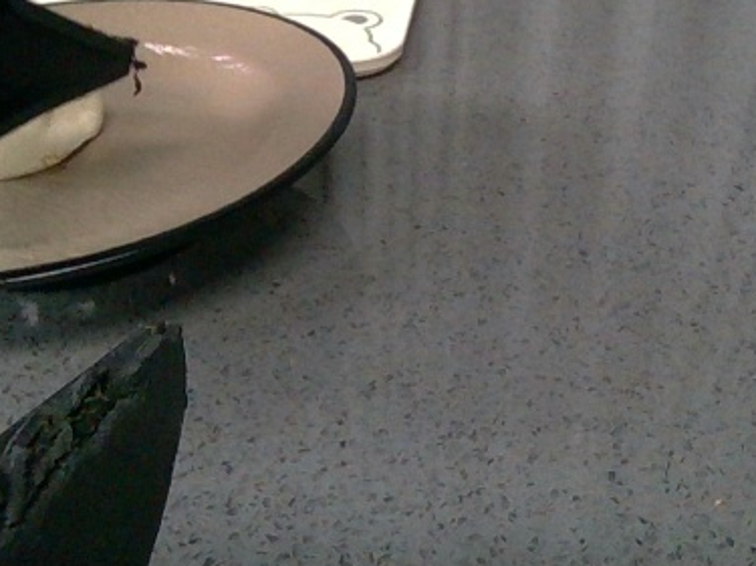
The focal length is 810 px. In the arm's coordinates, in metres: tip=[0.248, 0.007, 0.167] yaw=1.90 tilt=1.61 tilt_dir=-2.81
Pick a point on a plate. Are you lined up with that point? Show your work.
Plate: at (218, 109)
Going straight down, the gripper lands: below the picture
Error right in the picture ≈ -0.103 m
Error up in the picture ≈ 0.242 m
Picture right, in the arm's axes = (cos(yaw), sin(yaw)) = (cos(1.90), sin(1.90)) = (-0.323, 0.946)
Picture up, in the arm's axes = (-sin(yaw), cos(yaw)) = (-0.946, -0.323)
Move = error right × picture right + error up × picture up = -0.103 × (-0.323, 0.946) + 0.242 × (-0.946, -0.323) = (-0.196, -0.176) m
New position = tip + move = (0.248, 0.007) + (-0.196, -0.176) = (0.052, -0.169) m
Length of the move = √((-0.196)² + (-0.176)²) = 0.263 m
Lined up (within 0.02 m)? 0.263 ≥ 0.02, so no
